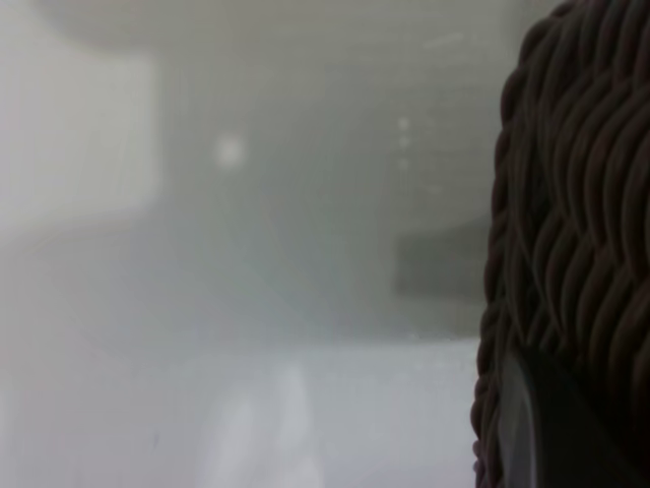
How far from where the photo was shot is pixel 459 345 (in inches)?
9.14

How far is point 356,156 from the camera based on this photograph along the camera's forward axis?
0.208 m

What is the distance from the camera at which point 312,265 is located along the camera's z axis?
213 mm

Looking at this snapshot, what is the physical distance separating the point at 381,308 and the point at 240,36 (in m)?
0.102

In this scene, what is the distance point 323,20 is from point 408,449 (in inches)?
6.16

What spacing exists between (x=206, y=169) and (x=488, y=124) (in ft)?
0.318

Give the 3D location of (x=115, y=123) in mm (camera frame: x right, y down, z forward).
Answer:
(-65, -39, 189)

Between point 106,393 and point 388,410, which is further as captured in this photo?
point 388,410

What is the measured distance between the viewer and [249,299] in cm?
21.0

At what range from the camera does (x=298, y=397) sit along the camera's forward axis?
0.222 metres

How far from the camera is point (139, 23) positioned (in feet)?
0.606

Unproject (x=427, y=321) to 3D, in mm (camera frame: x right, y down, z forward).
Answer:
(35, 26, 227)

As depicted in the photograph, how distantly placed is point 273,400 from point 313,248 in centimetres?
5.6

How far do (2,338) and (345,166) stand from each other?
0.397 ft

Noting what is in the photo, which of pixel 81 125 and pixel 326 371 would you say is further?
pixel 326 371

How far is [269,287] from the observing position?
0.692 feet

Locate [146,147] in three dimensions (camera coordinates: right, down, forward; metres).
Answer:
(-0.057, -0.032, 0.192)

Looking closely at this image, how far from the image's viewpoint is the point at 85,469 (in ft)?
0.689

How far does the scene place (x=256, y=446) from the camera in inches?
8.76

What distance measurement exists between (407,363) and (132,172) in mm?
117

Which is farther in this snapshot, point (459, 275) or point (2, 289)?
point (459, 275)
